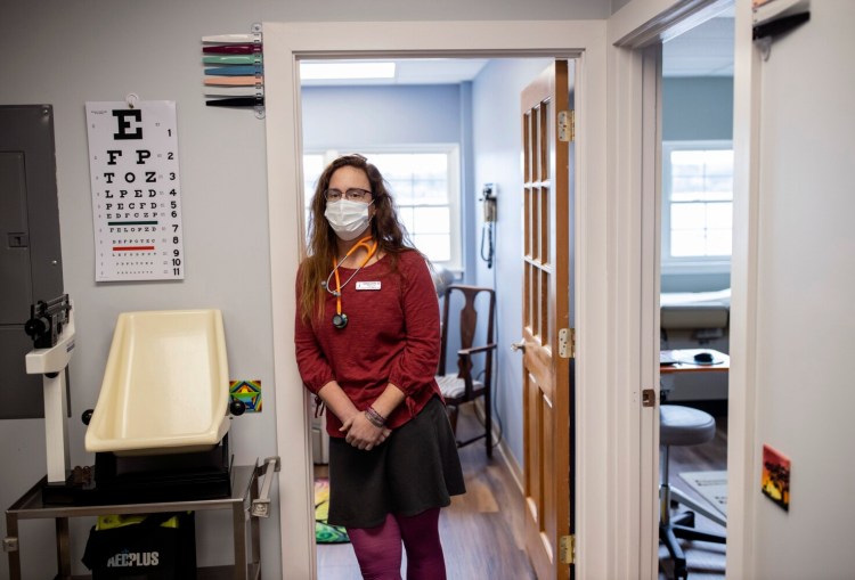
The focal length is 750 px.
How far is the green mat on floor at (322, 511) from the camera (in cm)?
352.9
